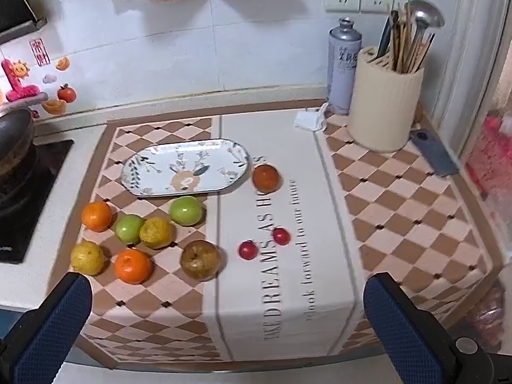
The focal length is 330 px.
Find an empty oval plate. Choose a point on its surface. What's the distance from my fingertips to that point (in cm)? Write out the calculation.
Where the fingertips would meet: pixel (230, 271), depth ≈ 12.9 cm
Empty oval plate: pixel (188, 166), depth ≈ 72.8 cm
Forward = object depth - fingertip depth = 72.8 - 12.9 = 59.9 cm
Right of the fingertips ≈ -9.0 cm
Down from the fingertips ≈ -6.9 cm
Straight-line distance = sqrt(forward^2 + right^2 + down^2) = sqrt(59.9^2 + (-9.0)^2 + (-6.9)^2) = 61.0 cm
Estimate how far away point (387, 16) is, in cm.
67.1
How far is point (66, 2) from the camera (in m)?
0.643
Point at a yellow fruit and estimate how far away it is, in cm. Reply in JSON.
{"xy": [87, 257], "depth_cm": 53.6}
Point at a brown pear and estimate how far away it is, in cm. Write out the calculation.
Position in the image: (199, 259)
Edges: (182, 251), (221, 270)
Apparent size = sqrt((221 - 182)^2 + (270 - 251)^2) = 43 px
True size ≈ 7.1 cm
Depth = focal length * true size / apparent size = 330 * 7.1 / 43 = 54.5 cm
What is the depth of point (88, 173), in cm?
76.5
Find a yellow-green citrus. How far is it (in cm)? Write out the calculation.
Position in the image: (156, 232)
Edges: (139, 232), (174, 232)
Apparent size = 174 - 139 = 35 px
True size ≈ 6.3 cm
Depth = focal length * true size / apparent size = 330 * 6.3 / 35 = 59.4 cm
